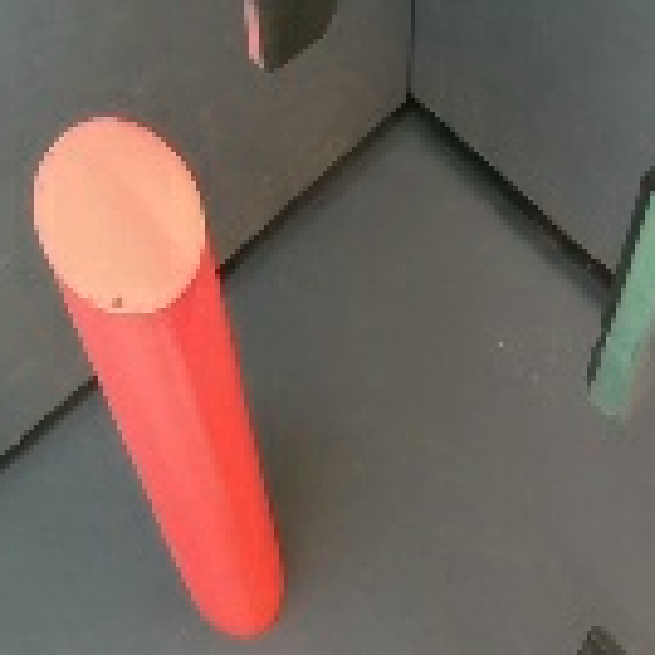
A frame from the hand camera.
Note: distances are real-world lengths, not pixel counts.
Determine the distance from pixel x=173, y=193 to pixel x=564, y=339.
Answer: Roughly 21.2 centimeters.
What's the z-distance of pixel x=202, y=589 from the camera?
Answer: Roughly 26.9 centimeters.
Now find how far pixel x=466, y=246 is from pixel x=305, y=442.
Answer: Roughly 11.0 centimeters.
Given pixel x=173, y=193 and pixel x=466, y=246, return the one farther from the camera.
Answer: Pixel x=466, y=246.
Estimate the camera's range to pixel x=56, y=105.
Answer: Roughly 33.0 centimeters.
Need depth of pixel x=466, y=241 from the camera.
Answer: Roughly 36.9 centimeters.
